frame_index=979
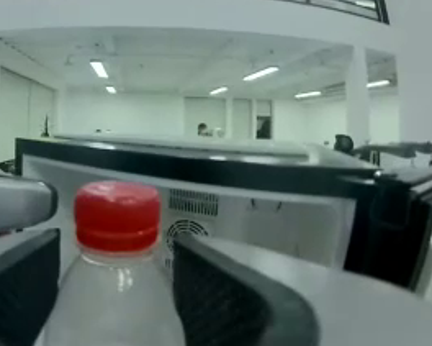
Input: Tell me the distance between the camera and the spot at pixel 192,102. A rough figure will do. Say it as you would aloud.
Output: Six hundred eighty-nine centimetres.
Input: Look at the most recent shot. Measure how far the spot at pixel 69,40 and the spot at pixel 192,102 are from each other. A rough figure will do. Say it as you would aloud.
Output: Four hundred twenty-three centimetres.
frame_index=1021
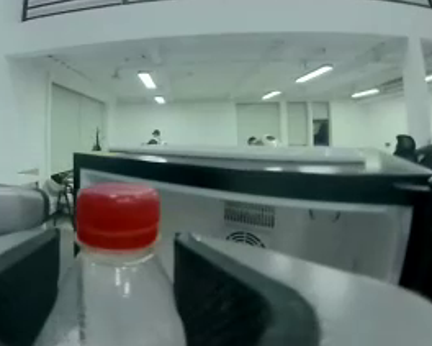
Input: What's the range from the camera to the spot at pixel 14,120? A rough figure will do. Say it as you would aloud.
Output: Two hundred fifty-five centimetres.
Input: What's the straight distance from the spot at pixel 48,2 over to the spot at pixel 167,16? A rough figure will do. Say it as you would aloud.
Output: One hundred seventy-eight centimetres.
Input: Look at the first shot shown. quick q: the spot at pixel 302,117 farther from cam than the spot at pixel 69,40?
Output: Yes.
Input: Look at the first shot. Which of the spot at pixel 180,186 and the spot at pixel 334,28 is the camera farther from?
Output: The spot at pixel 334,28.
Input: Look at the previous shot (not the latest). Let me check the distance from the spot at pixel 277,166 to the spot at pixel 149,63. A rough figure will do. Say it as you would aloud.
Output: Four hundred seventy-seven centimetres.
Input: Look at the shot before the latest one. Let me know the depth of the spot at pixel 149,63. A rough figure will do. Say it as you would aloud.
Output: Four hundred thirty-one centimetres.
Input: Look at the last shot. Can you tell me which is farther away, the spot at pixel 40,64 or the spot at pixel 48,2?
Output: The spot at pixel 40,64.
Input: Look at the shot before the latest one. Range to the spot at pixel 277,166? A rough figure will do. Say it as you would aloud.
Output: Twenty-one centimetres.
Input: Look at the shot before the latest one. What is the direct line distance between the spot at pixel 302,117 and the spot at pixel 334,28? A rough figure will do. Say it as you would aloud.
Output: Four hundred forty-nine centimetres.
